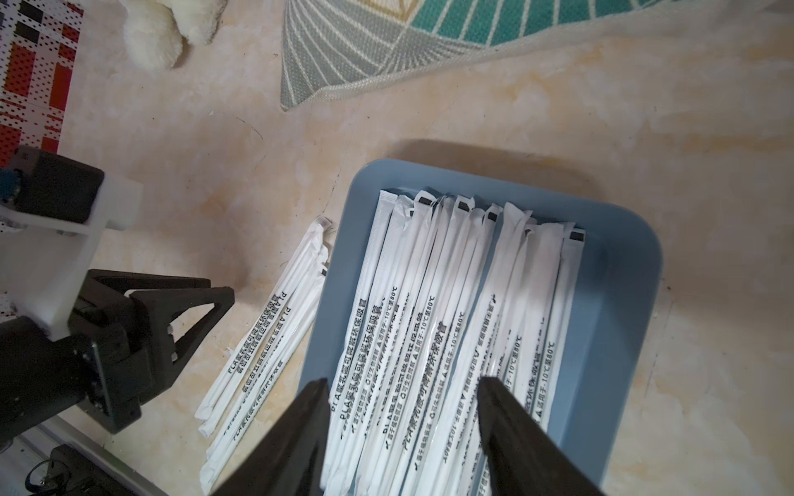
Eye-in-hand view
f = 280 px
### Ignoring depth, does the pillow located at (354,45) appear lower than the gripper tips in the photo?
no

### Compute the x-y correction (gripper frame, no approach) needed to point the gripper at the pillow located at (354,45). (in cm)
left 2.5, up 11.0

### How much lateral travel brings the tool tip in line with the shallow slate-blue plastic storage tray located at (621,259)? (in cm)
right 13.4

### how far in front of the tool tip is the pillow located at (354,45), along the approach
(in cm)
11.0

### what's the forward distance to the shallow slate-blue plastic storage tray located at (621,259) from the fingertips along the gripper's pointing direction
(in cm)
8.6

